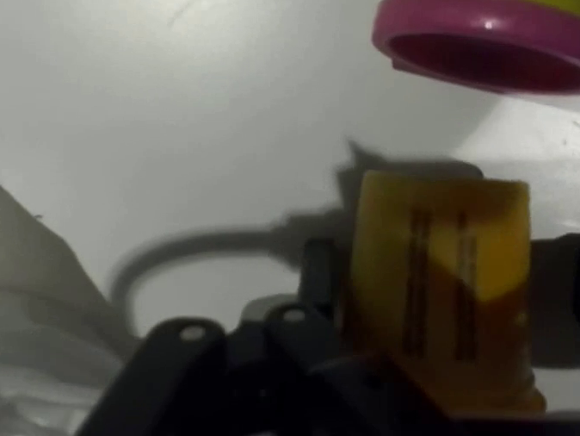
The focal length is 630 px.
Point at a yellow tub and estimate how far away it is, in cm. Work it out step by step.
Location: (434, 272)
Endpoints: (348, 293), (527, 293)
Size in the image = 527 - 348 = 179 px
True size ≈ 4.0 cm
Depth = focal length * true size / size in the image = 630 * 4.0 / 179 = 14.1 cm
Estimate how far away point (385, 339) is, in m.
0.14
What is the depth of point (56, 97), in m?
0.16
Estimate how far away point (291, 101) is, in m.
0.16
